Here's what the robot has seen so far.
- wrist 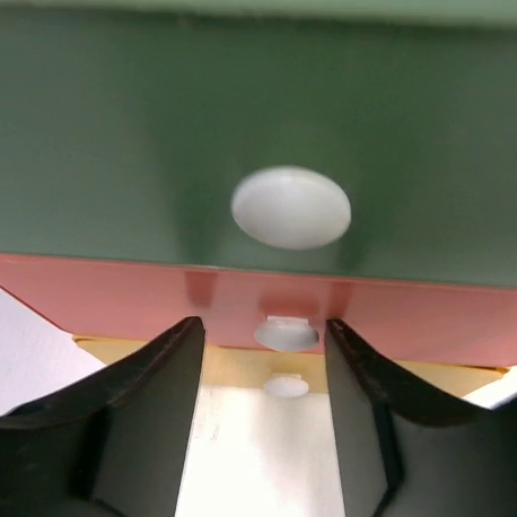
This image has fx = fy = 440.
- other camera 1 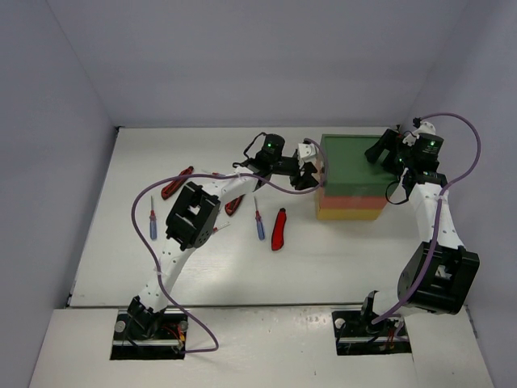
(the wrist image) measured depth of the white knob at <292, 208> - 9.0 centimeters
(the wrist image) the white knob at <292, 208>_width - 2.5 centimeters
